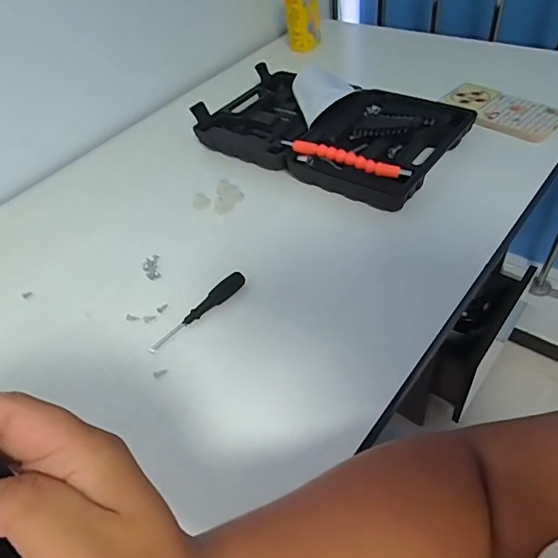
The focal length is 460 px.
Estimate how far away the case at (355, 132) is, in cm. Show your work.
Edge pixels: (190, 107), (436, 161)
Physical size across the line of sight ≈ 35.2 cm
Size in pixels = √((436 − 190)² + (161 − 107)²) = 252 px
Distance = focal length × physical size ÷ size in pixels = 460 × 35.2 ÷ 252 = 64.3 cm
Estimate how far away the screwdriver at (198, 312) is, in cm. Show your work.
Edge pixels: (150, 351), (243, 274)
Physical size across the line of sight ≈ 12.1 cm
Size in pixels = √((243 − 150)² + (351 − 274)²) = 121 px
Distance = focal length × physical size ÷ size in pixels = 460 × 12.1 ÷ 121 = 46.0 cm
